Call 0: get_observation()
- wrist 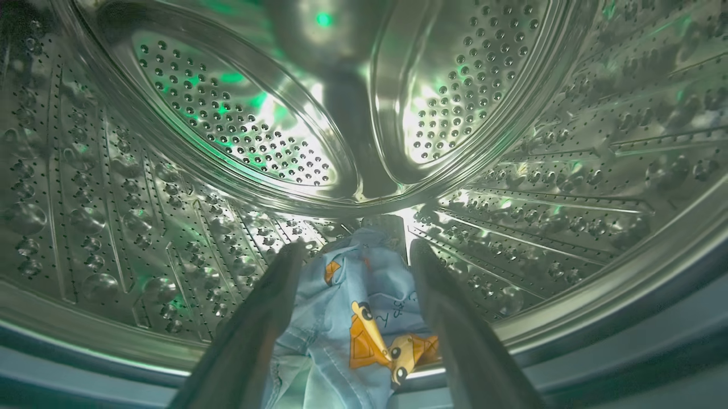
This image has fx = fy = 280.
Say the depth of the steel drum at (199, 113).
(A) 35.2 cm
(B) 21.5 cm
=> A
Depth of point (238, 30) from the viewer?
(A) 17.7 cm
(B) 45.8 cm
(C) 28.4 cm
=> C
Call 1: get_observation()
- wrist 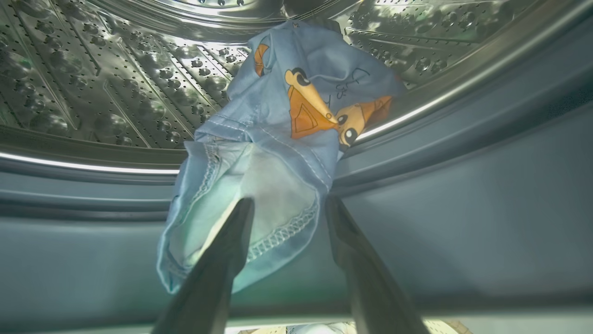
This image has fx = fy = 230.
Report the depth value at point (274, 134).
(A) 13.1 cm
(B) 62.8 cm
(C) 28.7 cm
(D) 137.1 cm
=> A
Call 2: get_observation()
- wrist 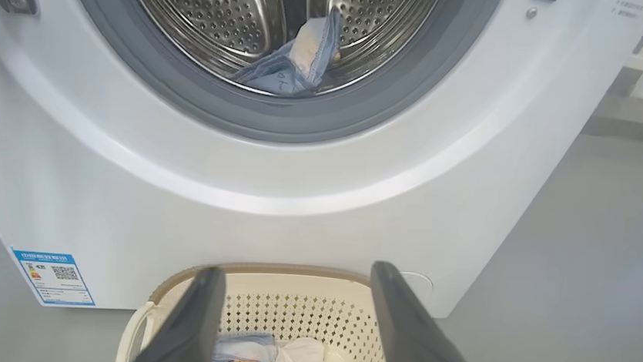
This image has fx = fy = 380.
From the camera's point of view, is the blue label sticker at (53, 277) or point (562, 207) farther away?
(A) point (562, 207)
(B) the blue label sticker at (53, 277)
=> A
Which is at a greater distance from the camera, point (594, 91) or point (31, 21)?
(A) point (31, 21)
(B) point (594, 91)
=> B
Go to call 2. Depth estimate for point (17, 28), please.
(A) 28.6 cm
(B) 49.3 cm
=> A
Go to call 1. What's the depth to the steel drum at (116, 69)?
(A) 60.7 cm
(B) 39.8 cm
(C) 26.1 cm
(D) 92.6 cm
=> C
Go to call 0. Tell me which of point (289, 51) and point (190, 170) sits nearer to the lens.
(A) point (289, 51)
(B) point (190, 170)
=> A
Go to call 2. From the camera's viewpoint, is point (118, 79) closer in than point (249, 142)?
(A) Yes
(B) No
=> A
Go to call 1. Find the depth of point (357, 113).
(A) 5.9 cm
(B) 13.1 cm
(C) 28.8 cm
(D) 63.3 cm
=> B
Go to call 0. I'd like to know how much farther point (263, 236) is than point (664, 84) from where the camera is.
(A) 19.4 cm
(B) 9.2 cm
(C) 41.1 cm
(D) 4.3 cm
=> A
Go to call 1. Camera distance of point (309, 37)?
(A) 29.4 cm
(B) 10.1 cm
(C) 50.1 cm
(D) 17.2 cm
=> D
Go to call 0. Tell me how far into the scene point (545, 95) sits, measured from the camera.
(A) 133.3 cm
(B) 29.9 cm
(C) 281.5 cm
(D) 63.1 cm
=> B
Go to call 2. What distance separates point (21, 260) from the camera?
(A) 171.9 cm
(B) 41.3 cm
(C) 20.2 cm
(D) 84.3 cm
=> B
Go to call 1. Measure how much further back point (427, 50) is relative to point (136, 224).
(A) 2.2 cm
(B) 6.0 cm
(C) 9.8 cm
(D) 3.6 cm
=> C
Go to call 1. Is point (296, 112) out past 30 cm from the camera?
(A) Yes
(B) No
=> B
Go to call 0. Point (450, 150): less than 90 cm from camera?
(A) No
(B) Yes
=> B
